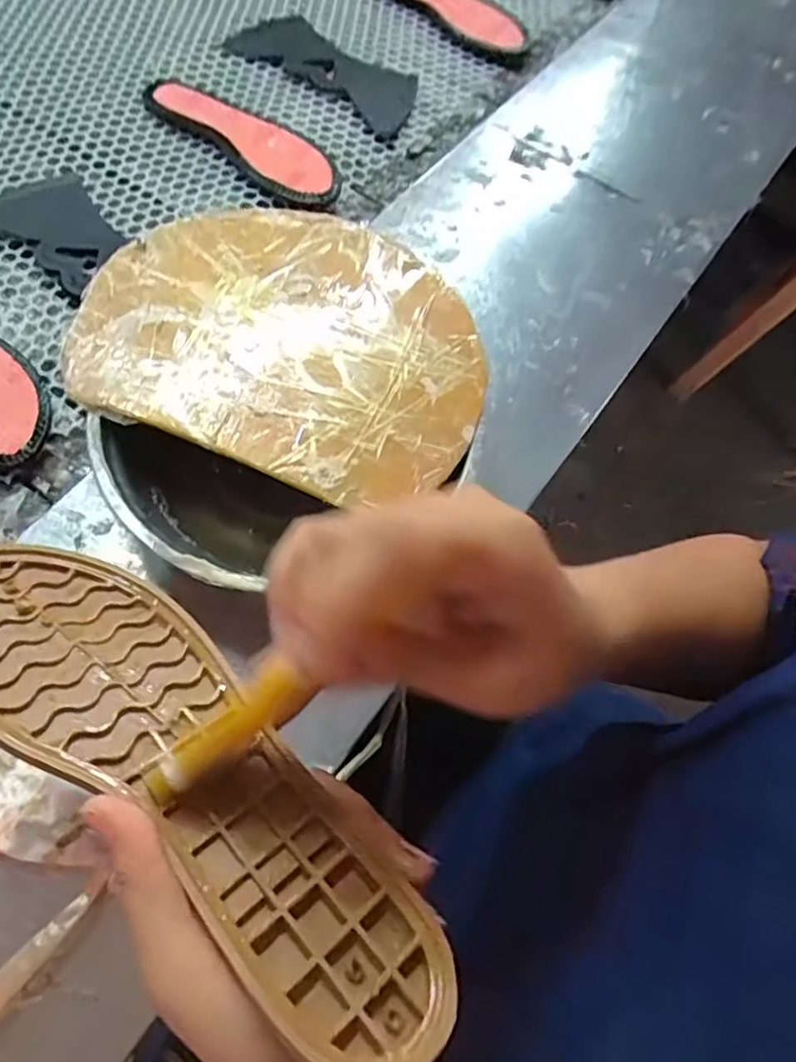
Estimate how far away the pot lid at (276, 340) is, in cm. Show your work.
Edges: (98, 270), (480, 421)
True size ≈ 24.8 cm
Size in the image = √((480 - 98)² + (421 - 270)²) = 411 px
Focal length ≈ 650 px
Distance = focal length · true size / size in the image = 650 · 24.8 / 411 = 39.2 cm
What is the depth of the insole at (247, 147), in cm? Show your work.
Edges: (151, 84), (337, 195)
True size ≈ 19.6 cm
Size in the image = √((337 - 151)² + (195 - 84)²) = 217 px
Distance = focal length · true size / size in the image = 650 · 19.6 / 217 = 58.7 cm
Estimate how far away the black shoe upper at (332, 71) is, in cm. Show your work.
Edges: (243, 29), (406, 123)
True size ≈ 18.7 cm
Size in the image = √((406 - 243)² + (123 - 29)²) = 188 px
Distance = focal length · true size / size in the image = 650 · 18.7 / 188 = 64.7 cm
